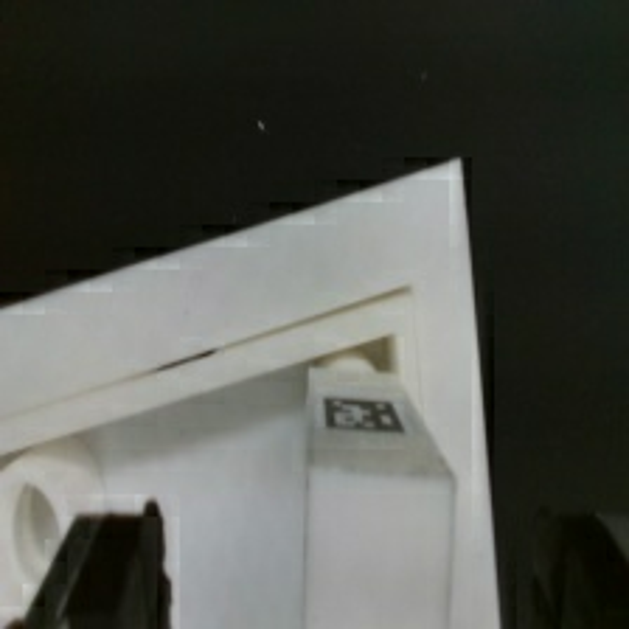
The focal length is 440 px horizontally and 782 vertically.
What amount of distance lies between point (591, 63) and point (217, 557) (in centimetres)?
18.3

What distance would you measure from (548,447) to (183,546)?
0.149 metres

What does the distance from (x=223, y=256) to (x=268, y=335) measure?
0.021m

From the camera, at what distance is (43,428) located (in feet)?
0.483

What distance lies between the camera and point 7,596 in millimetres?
166

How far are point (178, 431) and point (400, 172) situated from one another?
0.104m

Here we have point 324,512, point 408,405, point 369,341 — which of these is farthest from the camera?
point 369,341

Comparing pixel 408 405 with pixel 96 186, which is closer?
pixel 408 405

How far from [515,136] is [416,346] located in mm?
67

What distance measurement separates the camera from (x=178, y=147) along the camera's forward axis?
0.561 feet

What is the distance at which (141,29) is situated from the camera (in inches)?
6.64

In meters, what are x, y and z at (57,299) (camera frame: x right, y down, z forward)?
(-0.085, -0.002, 0.145)

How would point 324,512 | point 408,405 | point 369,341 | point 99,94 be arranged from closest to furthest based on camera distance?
point 324,512 < point 408,405 < point 369,341 < point 99,94

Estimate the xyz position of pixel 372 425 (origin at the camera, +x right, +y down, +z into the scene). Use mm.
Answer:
(14, 17, 114)

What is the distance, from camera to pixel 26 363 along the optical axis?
14.6cm

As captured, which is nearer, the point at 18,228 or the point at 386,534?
the point at 386,534

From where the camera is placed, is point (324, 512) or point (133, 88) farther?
point (133, 88)

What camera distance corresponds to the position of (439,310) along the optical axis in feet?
0.484

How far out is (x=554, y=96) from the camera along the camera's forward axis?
6.79 inches

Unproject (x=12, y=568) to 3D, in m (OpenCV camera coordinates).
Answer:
(-0.113, 0.054, 0.162)

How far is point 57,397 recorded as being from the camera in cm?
14.6

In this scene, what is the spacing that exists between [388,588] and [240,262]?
0.078 metres

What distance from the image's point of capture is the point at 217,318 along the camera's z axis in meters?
0.146
